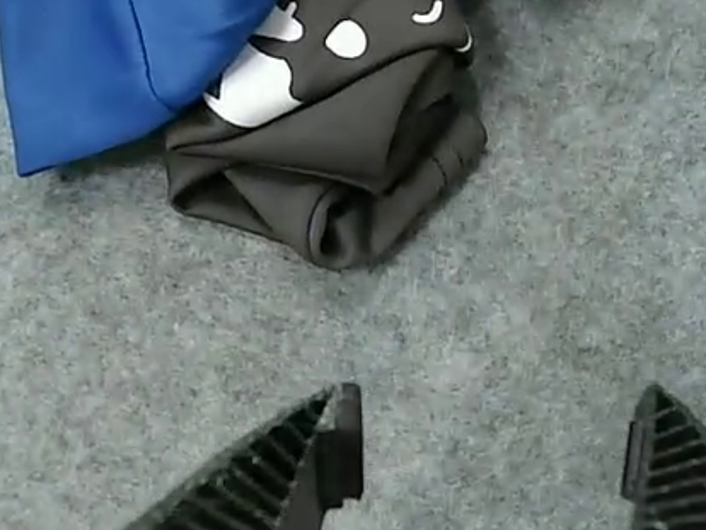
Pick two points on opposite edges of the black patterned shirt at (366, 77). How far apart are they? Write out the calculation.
Actual size: about 7.0 cm
Edges: (260, 24), (484, 137)
Apparent size = sqrt((484 - 260)^2 + (137 - 24)^2) = 251 px
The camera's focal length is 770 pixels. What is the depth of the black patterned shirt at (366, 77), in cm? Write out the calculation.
Depth = focal length * actual size / apparent size = 770 * 7.0 / 251 = 21.5 cm
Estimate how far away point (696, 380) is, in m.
0.21
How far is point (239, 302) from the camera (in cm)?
23.3
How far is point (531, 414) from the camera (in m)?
0.22
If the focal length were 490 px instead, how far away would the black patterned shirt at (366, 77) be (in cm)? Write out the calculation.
Depth = focal length * actual size / apparent size = 490 * 7.0 / 251 = 13.7 cm
